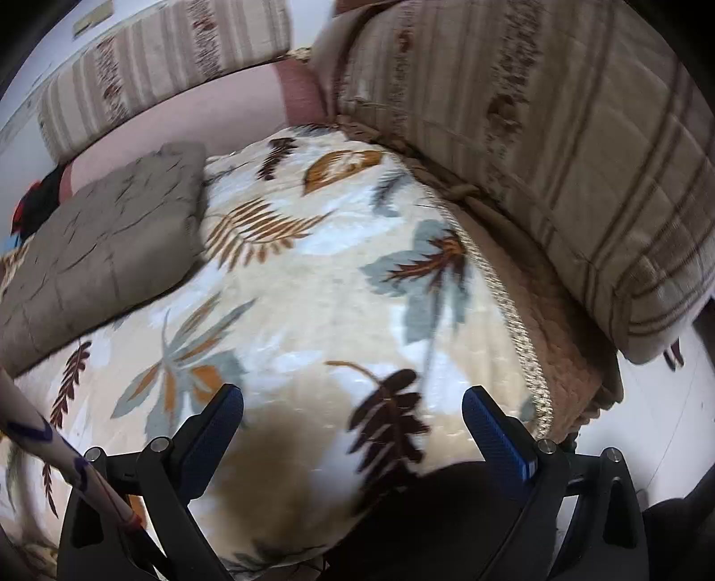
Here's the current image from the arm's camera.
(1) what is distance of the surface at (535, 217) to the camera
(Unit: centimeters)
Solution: 21.1 centimeters.
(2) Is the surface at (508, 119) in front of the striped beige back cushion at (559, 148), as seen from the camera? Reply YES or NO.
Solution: NO.
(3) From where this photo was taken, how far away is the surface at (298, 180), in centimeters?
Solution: 37.9 centimeters.
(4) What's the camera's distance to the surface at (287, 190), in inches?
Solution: 14.3 inches.
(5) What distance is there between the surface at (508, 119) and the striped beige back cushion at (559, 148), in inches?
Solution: 2.9 inches.
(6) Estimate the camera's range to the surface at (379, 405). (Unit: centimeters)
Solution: 17.6 centimeters.
